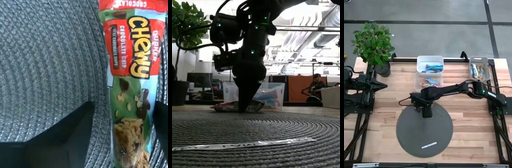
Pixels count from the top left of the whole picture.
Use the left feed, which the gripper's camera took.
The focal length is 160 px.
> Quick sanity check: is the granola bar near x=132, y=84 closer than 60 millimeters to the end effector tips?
yes
